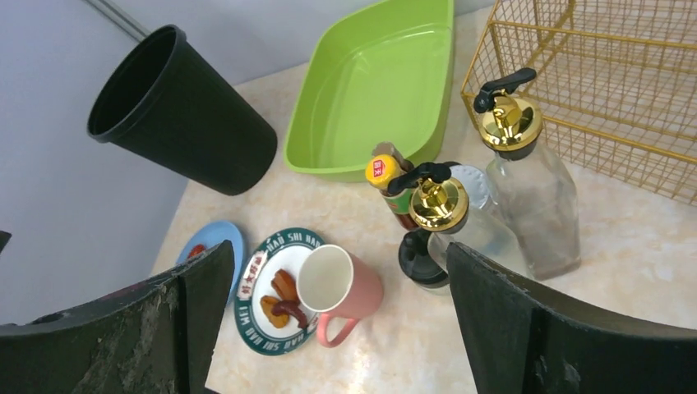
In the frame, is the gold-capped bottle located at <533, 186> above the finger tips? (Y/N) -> Y.
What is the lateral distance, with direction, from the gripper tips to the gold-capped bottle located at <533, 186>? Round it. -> Just about 5 in to the right.
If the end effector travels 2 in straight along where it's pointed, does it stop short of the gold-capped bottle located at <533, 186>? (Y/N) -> Y
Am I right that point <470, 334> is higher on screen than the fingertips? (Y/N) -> N.
